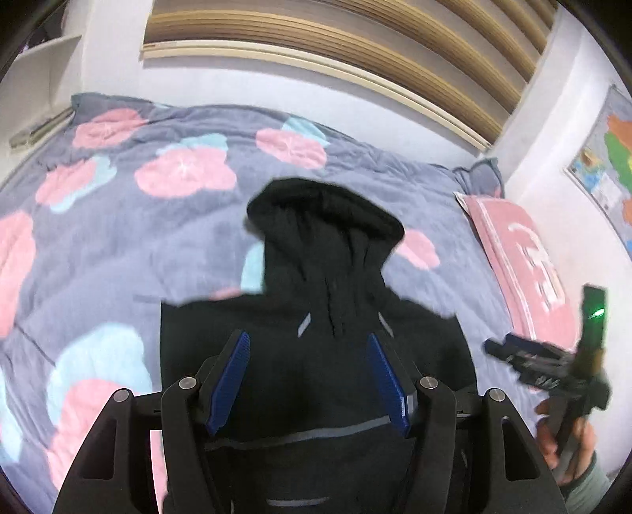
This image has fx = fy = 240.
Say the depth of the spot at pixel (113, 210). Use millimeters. 335 millimeters
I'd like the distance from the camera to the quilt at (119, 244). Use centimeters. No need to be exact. 31 centimeters
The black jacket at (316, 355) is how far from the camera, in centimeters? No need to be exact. 30 centimeters
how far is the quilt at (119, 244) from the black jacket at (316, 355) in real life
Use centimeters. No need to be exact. 35 centimeters
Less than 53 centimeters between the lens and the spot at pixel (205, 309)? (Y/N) Y
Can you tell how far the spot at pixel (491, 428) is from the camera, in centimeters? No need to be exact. 5 centimeters
